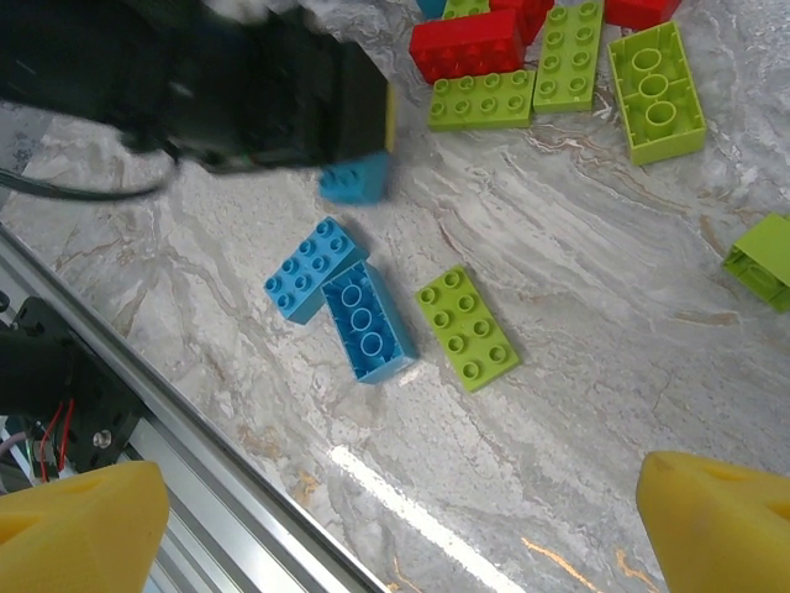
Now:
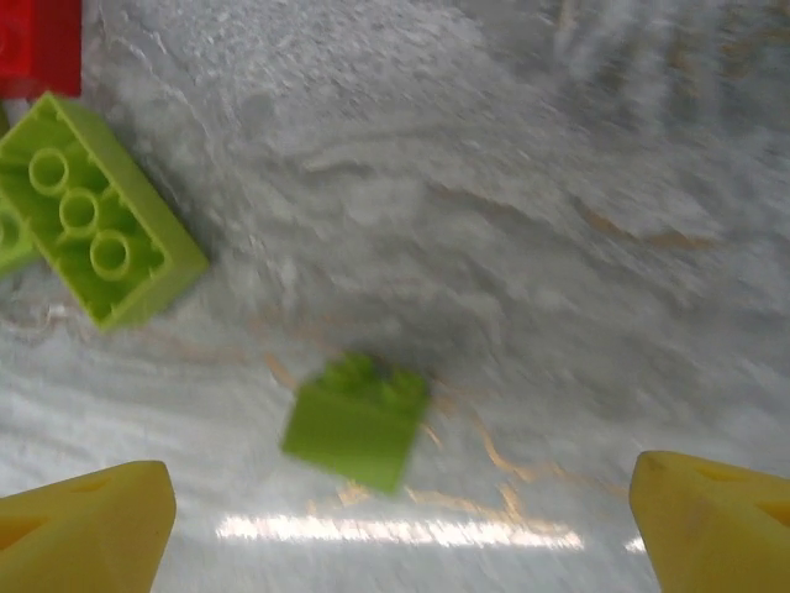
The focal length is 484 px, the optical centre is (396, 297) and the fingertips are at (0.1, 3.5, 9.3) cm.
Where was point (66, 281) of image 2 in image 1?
[625, 116]
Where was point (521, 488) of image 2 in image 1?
out of view
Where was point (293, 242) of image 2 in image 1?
[764, 160]
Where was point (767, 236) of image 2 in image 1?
out of view
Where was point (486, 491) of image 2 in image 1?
out of view
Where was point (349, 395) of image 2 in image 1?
out of view
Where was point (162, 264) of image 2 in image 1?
[698, 128]
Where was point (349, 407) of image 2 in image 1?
out of view
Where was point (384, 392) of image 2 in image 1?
out of view
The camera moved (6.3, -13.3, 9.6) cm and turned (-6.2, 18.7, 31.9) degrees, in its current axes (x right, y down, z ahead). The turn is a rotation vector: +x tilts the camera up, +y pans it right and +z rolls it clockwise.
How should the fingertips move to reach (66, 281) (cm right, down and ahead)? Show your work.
Same point in image 1: (625, 116)
Lens distortion: small
With the camera's turn undone = (625, 116) rotated by (6.2, -18.7, -31.9) degrees = (328, 16)
Parallax in y = 16 - 281 = -265 px
Pixels from centre = 16 - 297 = -281 px
Depth = (focal length * move down - pixels from centre * move ahead) / parallax = (484 * (-13.3) - (-281) * 9.6) / (-265) = (-6437.2 - (-2697.6)) / (-265) = -3739.6 / (-265) = 14.1 cm
Right of the camera: about -9.8 cm
Down from the camera: about -0.5 cm
Offset = (right, down, depth) - fingertips = (-9.8, -0.5, 14.1) - (0.1, 3.5, 9.3) = (-9.9, -4.0, 4.8) cm
Between the fingers? no
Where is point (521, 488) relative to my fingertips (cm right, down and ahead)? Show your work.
Same point in image 1: out of view, so can't triangulate
Depth by eye: about 14.1 cm
Right of the camera = (x - centre x) * depth / focal length = (521 - 396) * 14.1 / 484 = 3.6 cm
Down from the camera = (y - centre y) * depth / focal length = (488 - 297) * 14.1 / 484 = 5.6 cm
Offset = (right, down, depth) - fingertips = (3.6, 5.6, 14.1) - (0.1, 3.5, 9.3) = (3.5, 2.1, 4.8) cm
Between the fingers? no
